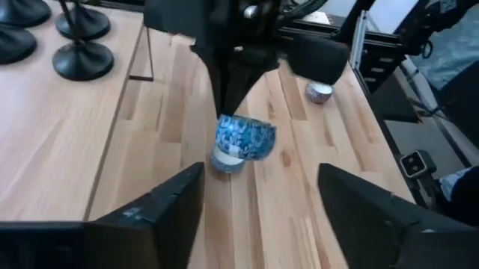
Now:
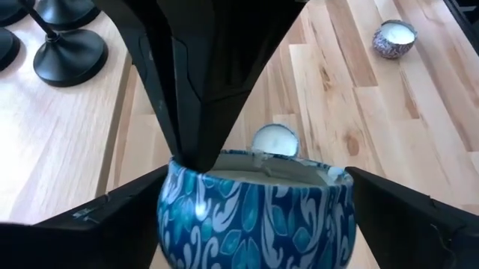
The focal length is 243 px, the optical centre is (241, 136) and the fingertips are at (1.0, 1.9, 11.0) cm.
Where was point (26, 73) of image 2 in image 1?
[43, 66]
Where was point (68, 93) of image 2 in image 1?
[78, 85]
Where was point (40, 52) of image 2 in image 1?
[61, 52]
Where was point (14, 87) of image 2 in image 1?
[32, 74]
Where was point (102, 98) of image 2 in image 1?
[107, 93]
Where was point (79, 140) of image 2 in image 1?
[88, 121]
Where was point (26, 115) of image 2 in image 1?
[42, 96]
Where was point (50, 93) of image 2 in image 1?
[63, 83]
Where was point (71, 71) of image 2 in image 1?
[83, 71]
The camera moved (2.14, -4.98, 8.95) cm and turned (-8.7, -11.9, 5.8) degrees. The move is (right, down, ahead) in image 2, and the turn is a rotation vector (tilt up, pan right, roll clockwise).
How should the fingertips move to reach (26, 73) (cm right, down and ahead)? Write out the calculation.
In image 1: (43, 66)
Lens distortion: small
Without the rotation = (43, 66) rotated by (8.7, 11.9, -5.8) degrees = (102, 53)
Parallax in x = 102 - 26 = 76 px
Pixels from centre = 102 - 241 = -139 px
Depth = (focal length * move right - pixels from centre * move ahead) / parallax = (243 * 2.14 - (-139) * 8.95) / 76 = (520.02 - (-1244.05)) / 76 = 1764.07 / 76 = 23.2 cm
Right of the camera ≈ -20.8 cm
Down from the camera ≈ -6.1 cm
From the fingertips = (right, down, depth) - fingertips = (-20.8, -6.1, 23.2) - (1.0, 1.9, 11.0) = (-21.8, -8.0, 12.2) cm
Between the fingers? no
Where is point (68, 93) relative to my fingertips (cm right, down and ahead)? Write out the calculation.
In image 1: (78, 85)
Lens distortion: small
Without the rotation = (78, 85) rotated by (8.7, 11.9, -5.8) degrees = (133, 66)
Parallax in x = 133 - 68 = 65 px
Pixels from centre = 133 - 241 = -108 px
Depth = (focal length * move right - pixels from centre * move ahead) / parallax = (243 * 2.14 - (-108) * 8.95) / 65 = (520.02 - (-966.6)) / 65 = 1486.62 / 65 = 22.9 cm
Right of the camera ≈ -16.5 cm
Down from the camera ≈ -4.1 cm
From the fingertips = (right, down, depth) - fingertips = (-16.5, -4.1, 22.9) - (1.0, 1.9, 11.0) = (-17.5, -6.0, 11.9) cm
Between the fingers? no
